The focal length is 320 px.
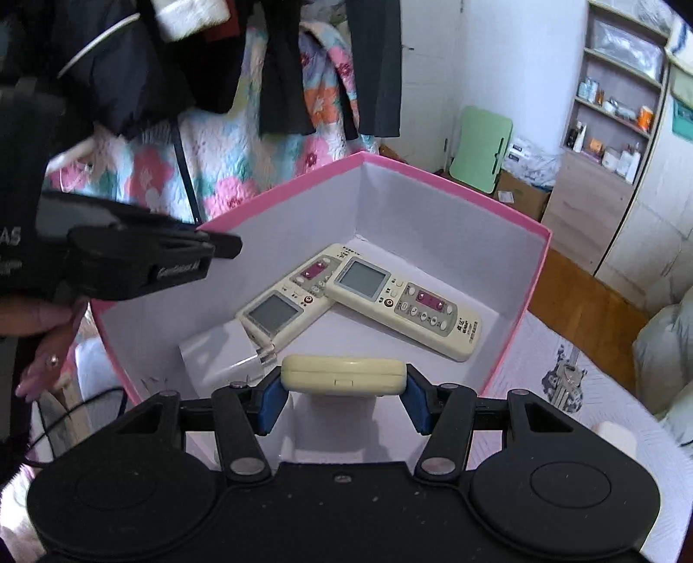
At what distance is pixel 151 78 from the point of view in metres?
0.355

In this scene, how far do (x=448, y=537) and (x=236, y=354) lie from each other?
0.216 meters

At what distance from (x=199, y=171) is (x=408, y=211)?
647 mm

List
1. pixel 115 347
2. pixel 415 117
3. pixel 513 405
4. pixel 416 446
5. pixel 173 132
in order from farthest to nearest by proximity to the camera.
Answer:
pixel 415 117 → pixel 173 132 → pixel 416 446 → pixel 115 347 → pixel 513 405

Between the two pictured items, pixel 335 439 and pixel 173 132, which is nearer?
pixel 335 439

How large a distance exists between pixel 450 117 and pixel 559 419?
2378 mm

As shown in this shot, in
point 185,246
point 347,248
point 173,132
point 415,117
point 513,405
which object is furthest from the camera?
point 415,117

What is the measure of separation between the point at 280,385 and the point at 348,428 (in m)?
0.124

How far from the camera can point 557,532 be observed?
3.3 centimetres

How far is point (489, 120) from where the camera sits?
1.794 meters

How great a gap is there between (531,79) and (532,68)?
0.247ft

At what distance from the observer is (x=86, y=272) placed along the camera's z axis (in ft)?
0.316

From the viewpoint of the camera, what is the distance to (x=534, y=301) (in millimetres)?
1342

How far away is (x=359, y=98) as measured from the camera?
0.830 metres

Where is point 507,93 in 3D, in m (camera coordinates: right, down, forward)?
(1.070, -1.338, 1.576)

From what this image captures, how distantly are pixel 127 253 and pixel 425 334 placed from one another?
227mm

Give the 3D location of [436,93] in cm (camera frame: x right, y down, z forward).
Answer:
(59.6, -130.9, 168.5)

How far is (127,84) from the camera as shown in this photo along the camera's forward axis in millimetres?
338

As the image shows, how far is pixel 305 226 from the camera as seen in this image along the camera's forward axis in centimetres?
30.1

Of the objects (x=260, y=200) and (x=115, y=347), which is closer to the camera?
(x=115, y=347)

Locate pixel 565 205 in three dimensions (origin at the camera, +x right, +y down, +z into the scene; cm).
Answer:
(125.2, -53.1, 145.1)

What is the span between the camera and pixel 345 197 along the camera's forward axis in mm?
327
